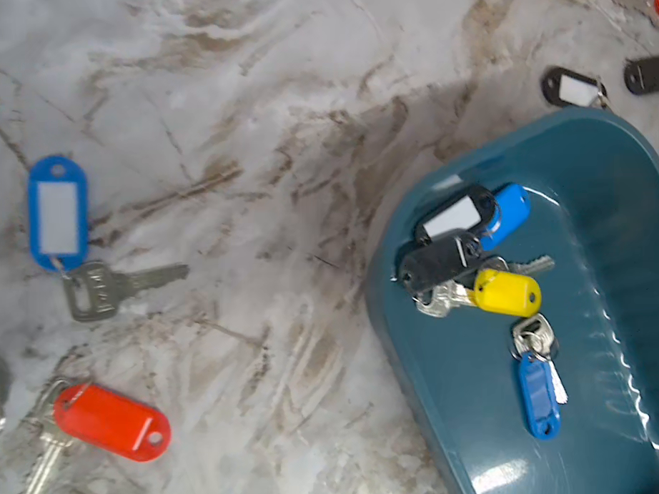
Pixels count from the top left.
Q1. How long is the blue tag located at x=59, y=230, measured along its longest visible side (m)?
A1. 0.045 meters

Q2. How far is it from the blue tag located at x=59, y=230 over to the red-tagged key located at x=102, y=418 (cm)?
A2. 7.9 centimeters

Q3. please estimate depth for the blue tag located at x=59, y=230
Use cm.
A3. 21.1 centimeters

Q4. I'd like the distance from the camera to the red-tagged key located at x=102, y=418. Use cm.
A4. 21.0 centimeters

